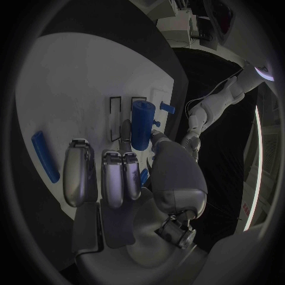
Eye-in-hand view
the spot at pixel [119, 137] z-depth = 13.4 centimeters
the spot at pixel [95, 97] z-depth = 9.1 centimeters
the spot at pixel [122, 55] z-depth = 9.4 centimeters
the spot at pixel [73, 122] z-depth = 7.8 centimeters
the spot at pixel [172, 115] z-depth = 37.4 centimeters
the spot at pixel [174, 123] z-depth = 45.9 centimeters
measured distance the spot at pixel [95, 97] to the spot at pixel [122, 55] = 6.8 centimeters
